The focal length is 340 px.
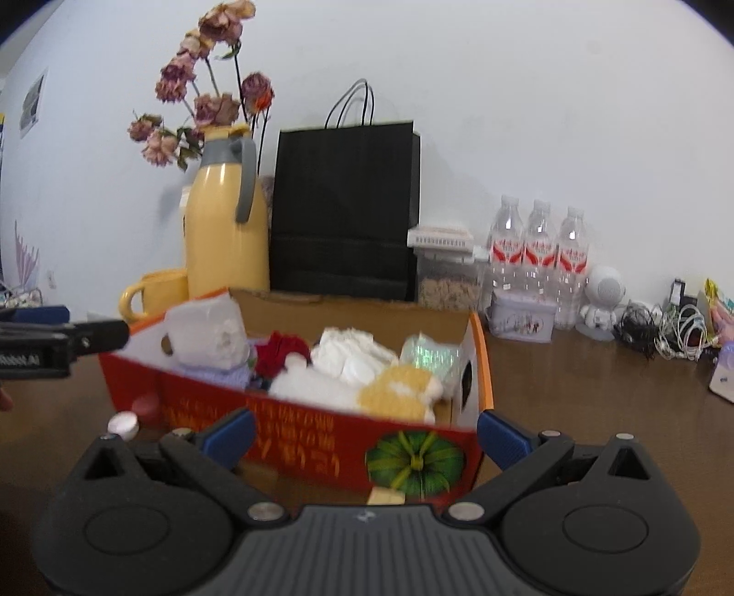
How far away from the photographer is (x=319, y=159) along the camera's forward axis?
53.5cm

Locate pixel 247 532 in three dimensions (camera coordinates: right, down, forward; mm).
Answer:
(-21, 35, 49)

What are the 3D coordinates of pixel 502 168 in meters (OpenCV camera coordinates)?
(0.251, -0.303, 0.549)

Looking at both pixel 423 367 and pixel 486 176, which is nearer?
pixel 423 367

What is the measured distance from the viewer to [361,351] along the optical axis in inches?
12.77

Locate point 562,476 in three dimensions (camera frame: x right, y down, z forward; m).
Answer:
(0.053, 0.040, 0.076)

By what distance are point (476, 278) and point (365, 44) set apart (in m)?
0.541

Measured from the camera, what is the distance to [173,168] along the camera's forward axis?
2.392 feet

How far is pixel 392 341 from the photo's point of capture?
1.352 feet

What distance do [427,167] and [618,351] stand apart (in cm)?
48.6

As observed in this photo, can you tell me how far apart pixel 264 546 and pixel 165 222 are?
0.976m

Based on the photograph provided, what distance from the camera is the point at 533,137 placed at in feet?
1.673

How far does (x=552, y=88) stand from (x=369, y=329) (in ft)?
1.926

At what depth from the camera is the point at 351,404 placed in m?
0.217

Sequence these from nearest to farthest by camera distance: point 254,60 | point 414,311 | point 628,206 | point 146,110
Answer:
point 414,311
point 628,206
point 254,60
point 146,110

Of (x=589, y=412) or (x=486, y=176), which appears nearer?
(x=589, y=412)

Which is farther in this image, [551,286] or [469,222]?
[469,222]

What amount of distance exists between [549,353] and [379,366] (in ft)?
0.970

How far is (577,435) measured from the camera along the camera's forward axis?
272 millimetres

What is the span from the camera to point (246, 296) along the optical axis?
44.3 centimetres

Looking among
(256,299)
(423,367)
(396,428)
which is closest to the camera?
(396,428)

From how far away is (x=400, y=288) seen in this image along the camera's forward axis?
553 mm

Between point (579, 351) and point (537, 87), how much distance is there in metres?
0.502
